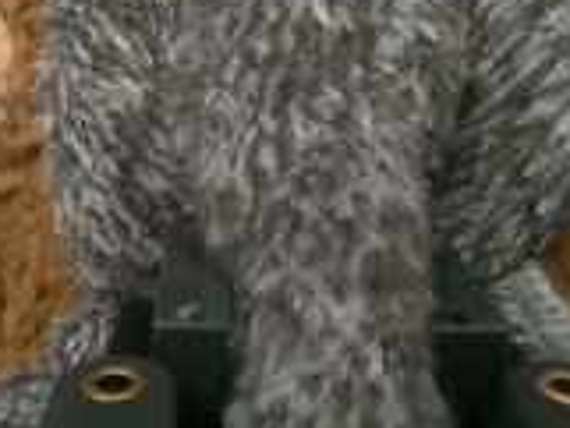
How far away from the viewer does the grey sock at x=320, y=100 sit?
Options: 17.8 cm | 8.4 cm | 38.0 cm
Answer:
8.4 cm
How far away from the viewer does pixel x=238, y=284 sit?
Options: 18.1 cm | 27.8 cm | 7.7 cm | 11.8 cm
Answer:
7.7 cm
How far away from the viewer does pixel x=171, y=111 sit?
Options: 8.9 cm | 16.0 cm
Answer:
8.9 cm
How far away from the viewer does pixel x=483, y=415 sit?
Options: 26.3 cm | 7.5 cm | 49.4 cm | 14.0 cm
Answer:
7.5 cm
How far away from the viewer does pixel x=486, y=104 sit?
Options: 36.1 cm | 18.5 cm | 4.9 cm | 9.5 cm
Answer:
9.5 cm
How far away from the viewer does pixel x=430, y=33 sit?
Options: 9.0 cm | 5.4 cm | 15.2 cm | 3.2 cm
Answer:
9.0 cm
